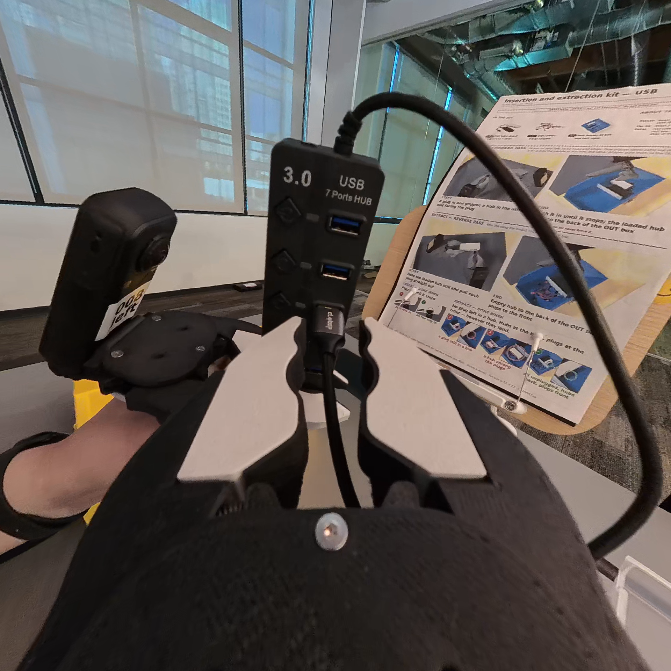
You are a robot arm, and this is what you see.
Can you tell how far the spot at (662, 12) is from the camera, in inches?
98 in
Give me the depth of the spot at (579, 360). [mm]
317 mm
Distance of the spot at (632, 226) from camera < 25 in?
Yes
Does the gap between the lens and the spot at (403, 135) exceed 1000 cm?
No
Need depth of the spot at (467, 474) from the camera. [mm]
64 mm
